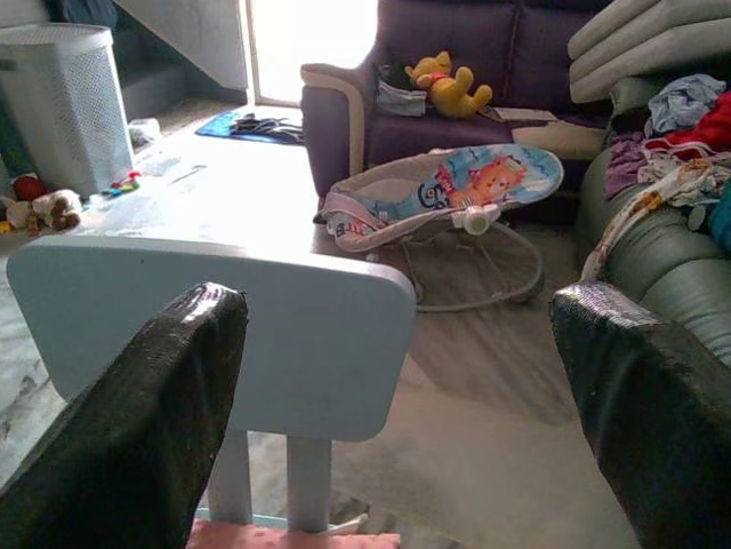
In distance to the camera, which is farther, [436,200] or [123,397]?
[436,200]

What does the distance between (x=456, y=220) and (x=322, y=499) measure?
83.4 cm

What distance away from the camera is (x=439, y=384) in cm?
113.7

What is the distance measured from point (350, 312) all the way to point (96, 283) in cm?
22.9

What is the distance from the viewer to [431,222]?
3.994ft

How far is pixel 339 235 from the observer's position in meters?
1.268

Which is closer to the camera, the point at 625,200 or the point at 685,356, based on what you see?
the point at 685,356

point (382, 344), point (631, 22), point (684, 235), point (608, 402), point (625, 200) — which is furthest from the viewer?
point (631, 22)

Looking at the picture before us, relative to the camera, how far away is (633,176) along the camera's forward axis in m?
1.087

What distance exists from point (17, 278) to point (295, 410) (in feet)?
0.926

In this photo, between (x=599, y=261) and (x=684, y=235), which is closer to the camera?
(x=684, y=235)

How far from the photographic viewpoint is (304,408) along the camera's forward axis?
457 millimetres

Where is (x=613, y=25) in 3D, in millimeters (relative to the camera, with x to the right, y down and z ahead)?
(725, -723, 1361)

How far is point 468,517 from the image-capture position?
887mm

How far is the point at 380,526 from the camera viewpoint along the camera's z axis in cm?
86.6

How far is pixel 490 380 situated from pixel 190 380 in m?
1.159

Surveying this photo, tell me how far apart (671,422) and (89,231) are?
1848 millimetres

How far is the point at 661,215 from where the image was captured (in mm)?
962

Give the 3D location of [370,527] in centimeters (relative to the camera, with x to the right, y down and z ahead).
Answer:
(0.6, 47.7, 86.2)

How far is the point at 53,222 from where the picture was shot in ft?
5.292

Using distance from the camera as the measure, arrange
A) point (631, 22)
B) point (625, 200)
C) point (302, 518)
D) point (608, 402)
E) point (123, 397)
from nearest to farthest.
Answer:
point (123, 397) < point (608, 402) < point (302, 518) < point (625, 200) < point (631, 22)

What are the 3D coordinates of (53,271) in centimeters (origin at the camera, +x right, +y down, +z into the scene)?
(-28.2, 0.0, 41.3)

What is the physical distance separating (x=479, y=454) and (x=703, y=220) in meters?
0.644
